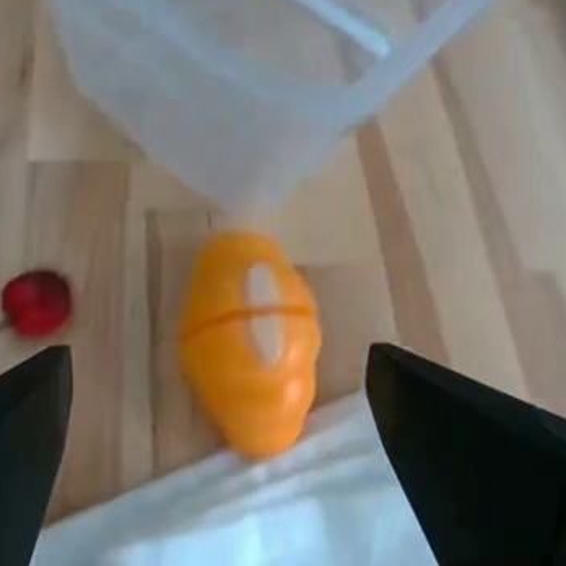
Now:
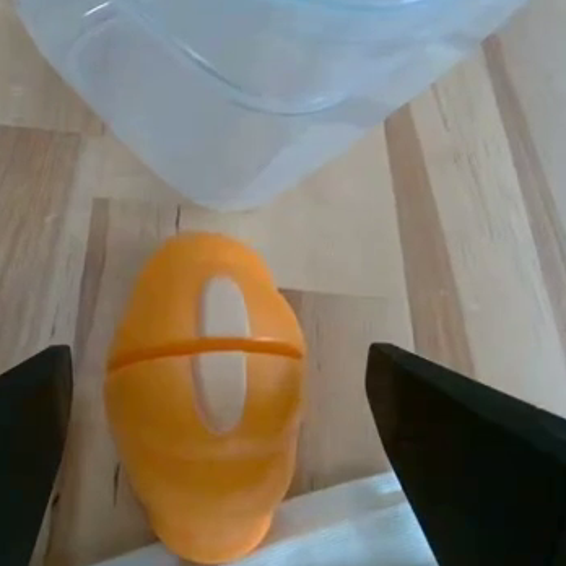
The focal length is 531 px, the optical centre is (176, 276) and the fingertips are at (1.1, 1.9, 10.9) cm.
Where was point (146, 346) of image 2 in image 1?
[212, 316]
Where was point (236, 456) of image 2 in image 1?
[279, 385]
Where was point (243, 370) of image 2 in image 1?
[278, 326]
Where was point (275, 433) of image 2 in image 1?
[303, 367]
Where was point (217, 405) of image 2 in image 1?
[264, 352]
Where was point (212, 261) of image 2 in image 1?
[248, 254]
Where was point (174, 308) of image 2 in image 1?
[227, 289]
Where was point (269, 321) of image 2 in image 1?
[291, 291]
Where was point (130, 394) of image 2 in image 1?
[206, 350]
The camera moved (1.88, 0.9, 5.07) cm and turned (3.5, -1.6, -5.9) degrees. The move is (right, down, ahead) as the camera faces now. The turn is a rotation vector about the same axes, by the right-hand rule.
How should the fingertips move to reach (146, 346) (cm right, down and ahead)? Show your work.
Match in image 1: (212, 316)
Lens distortion: small
Without the rotation = (212, 316) rotated by (-3.5, 1.6, 5.9) degrees = (221, 353)
Disparity in x = 221 − 146 = 75 px
Pixels from centre = 221 − 176 = 45 px
Depth = (focal length × move right − pixels from centre × move ahead) / disparity = (531 × 1.88 − 45 × 5.07) / 75 = (998.28 − 228.15) / 75 = 770.13 / 75 = 10.3 cm
Right of the camera = (x − centre x) × depth / focal length = (146 − 176) × 10.3 / 531 = -0.6 cm
Down from the camera = (y − centre y) × depth / focal length = (346 − 276) × 10.3 / 531 = 1.4 cm
Offset = (right, down, depth) − fingertips = (-0.6, 1.4, 10.3) − (1.1, 1.9, 10.9) = (-1.7, -0.5, -0.6) cm
Between the fingers? yes
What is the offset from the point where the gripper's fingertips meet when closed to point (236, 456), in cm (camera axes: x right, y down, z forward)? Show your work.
Match in image 1: (279, 385)
Lens distortion: small
Without the rotation = (279, 385) rotated by (-3.5, 1.6, 5.9) degrees = (282, 431)
Disparity in x = 282 − 236 = 46 px
Pixels from centre = 282 − 176 = 106 px
Depth = (focal length × move right − pixels from centre × move ahead) / disparity = (531 × 1.88 − 106 × 5.07) / 46 = (998.28 − 537.42) / 46 = 460.86 / 46 = 10.0 cm
Right of the camera = (x − centre x) × depth / focal length = (236 − 176) × 10.0 / 531 = 1.1 cm
Down from the camera = (y − centre y) × depth / focal length = (456 − 276) × 10.0 / 531 = 3.4 cm
Offset = (right, down, depth) − fingertips = (1.1, 3.4, 10.0) − (1.1, 1.9, 10.9) = (0.0, 1.5, -0.9) cm
Between the fingers? maybe
